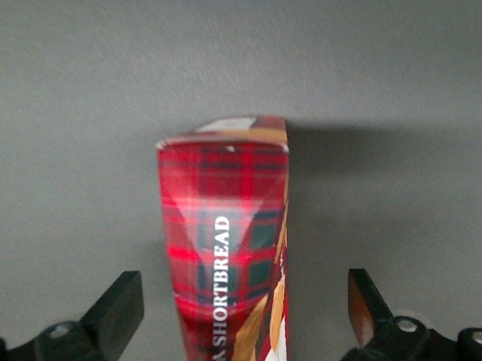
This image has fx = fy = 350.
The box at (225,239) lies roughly 6 cm from the fingertips.
